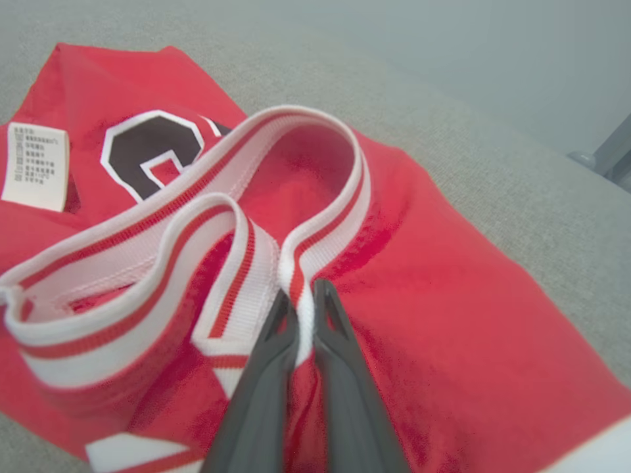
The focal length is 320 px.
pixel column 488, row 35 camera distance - 46.8 cm
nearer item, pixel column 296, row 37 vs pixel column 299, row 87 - pixel column 299, row 87
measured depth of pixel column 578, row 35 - 40.5 cm
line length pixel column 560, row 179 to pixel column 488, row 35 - 35.7 cm
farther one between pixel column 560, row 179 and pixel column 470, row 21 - pixel column 470, row 21
